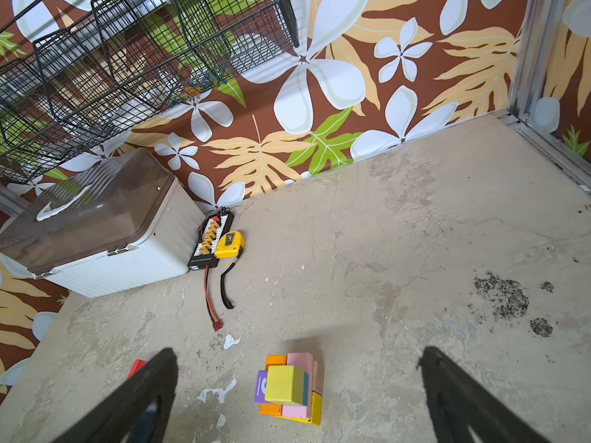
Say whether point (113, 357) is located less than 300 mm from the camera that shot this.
No.
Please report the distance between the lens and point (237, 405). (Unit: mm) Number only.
344
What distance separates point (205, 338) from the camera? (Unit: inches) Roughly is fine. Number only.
17
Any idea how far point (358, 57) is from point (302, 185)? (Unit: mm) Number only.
261
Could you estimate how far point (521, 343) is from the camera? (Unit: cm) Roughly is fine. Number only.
27
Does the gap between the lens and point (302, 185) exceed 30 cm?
Yes.
